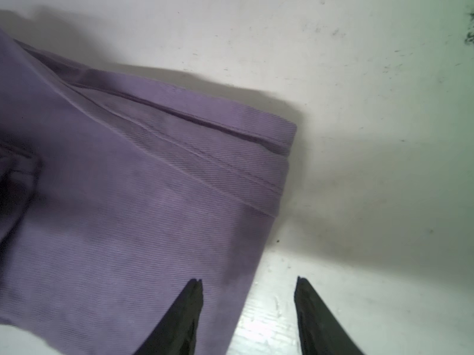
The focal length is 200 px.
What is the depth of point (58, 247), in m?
0.144
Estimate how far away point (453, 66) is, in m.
0.150
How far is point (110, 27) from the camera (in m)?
0.194
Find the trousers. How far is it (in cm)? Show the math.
Pixel: (150, 214)
Opposite edges: (41, 338), (133, 76)
Apparent span = sqrt((133 - 41)**2 + (338 - 76)**2) = 278 px
True span ~ 19.1 cm
Distance from the camera = focal length * true span / apparent span = 200 * 19.1 / 278 = 13.7 cm
